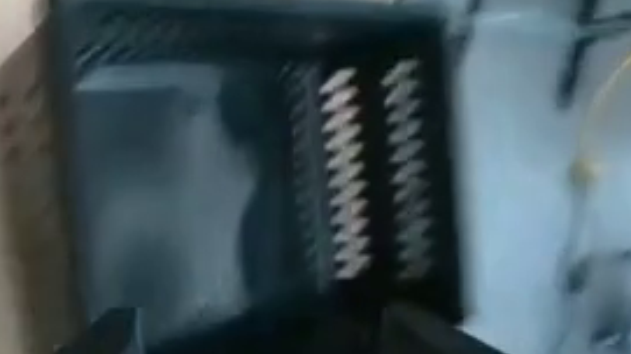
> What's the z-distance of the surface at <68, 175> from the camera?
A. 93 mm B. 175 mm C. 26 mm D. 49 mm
B
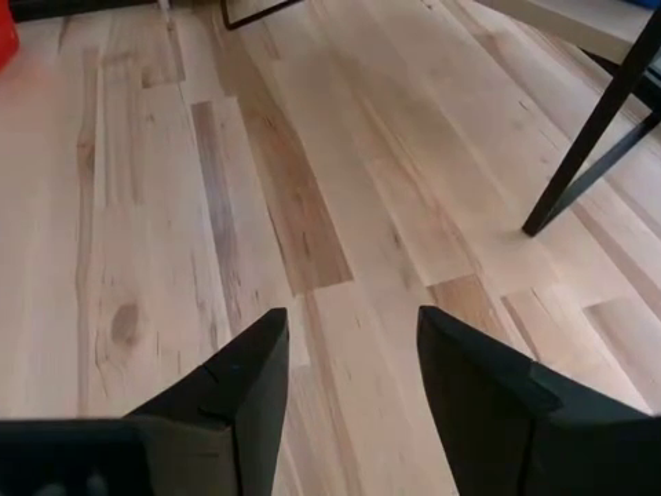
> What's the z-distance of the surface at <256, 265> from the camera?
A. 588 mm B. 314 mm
B
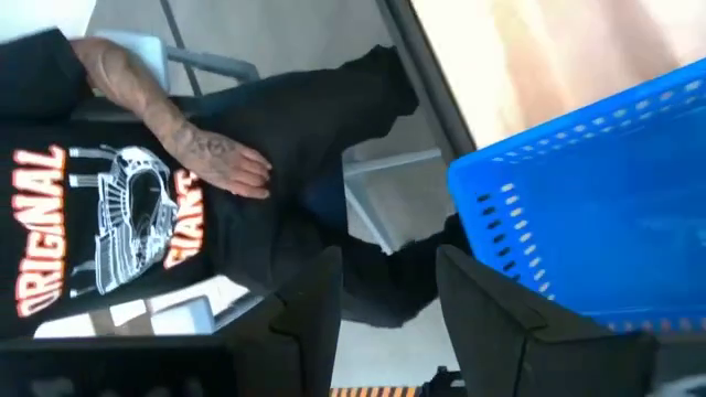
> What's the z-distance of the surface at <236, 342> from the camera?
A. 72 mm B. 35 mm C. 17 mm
B
